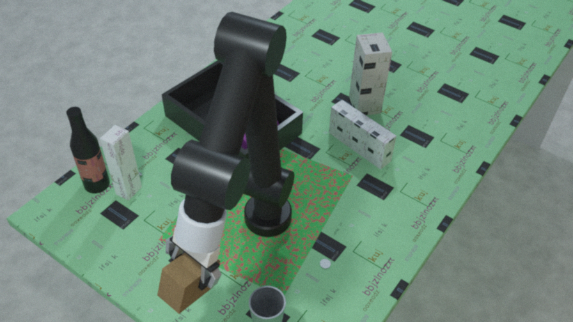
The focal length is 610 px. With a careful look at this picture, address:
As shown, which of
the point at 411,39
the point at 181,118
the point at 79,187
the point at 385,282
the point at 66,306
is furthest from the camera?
the point at 66,306

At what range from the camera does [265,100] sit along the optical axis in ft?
3.368

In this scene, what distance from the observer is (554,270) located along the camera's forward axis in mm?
2205

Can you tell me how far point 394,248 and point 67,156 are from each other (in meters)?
1.670

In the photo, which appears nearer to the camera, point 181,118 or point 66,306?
point 181,118

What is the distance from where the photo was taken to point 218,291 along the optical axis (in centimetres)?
125.2

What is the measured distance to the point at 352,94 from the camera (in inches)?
63.81

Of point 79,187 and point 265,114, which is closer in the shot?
point 265,114

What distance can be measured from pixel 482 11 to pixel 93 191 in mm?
1311

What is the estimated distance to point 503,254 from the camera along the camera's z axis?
2.247 meters

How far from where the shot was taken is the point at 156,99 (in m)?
2.780

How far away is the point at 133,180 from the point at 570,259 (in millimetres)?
1653

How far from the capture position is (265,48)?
0.908m

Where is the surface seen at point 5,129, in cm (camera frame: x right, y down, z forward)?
(-120.6, -13.6, 263.3)

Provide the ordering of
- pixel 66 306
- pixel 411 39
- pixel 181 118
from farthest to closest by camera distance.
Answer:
pixel 66 306
pixel 411 39
pixel 181 118

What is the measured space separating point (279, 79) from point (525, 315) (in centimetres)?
118.3

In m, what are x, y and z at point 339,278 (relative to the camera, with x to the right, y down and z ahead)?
(0.110, 0.246, 1.277)

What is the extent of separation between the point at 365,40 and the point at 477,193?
1.179 meters

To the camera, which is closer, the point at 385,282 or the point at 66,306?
the point at 385,282

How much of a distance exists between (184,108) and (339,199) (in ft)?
1.444

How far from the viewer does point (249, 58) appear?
0.917 meters

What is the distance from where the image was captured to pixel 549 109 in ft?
8.059

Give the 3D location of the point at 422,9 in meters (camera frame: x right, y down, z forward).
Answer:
(0.432, -0.483, 1.951)
